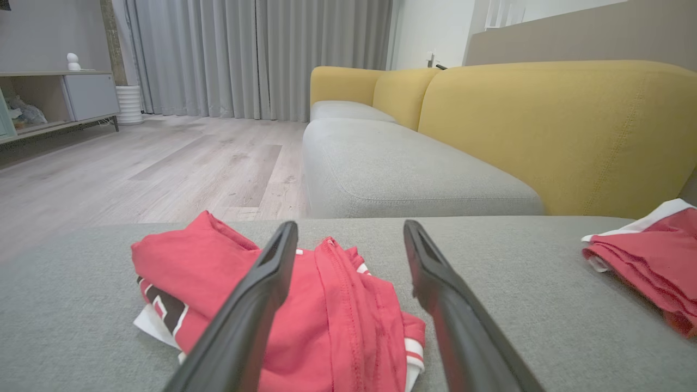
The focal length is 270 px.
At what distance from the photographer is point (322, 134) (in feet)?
3.587

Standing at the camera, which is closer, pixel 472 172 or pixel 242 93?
pixel 472 172

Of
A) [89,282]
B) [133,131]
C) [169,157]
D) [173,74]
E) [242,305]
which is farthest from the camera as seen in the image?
[173,74]

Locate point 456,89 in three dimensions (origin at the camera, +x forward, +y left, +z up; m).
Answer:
(1.199, -0.487, 0.537)

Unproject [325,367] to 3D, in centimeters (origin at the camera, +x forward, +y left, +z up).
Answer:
(14.6, 1.3, -8.9)

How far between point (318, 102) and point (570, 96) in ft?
7.531

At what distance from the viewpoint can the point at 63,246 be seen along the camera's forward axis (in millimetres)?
297

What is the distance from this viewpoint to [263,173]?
1.606 m

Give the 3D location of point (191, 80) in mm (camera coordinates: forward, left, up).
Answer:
(3096, 1868, 1512)

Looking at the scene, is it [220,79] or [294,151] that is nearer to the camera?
[294,151]

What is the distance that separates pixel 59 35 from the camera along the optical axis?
1.934 meters

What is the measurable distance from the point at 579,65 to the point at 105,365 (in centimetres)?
105.5

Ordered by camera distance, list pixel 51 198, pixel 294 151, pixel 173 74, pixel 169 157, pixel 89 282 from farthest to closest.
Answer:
pixel 173 74
pixel 294 151
pixel 169 157
pixel 51 198
pixel 89 282

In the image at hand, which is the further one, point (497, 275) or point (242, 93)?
point (242, 93)

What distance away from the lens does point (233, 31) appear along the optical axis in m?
2.948

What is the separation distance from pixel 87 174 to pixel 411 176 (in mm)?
1733

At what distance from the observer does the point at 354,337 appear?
15.8 centimetres

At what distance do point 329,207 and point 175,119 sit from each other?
316.2cm

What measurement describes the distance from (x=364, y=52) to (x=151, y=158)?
2655 mm

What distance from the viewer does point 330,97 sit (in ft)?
8.745

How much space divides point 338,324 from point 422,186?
50.1 centimetres

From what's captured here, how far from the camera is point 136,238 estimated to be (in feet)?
1.045

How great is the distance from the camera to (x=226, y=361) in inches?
2.15
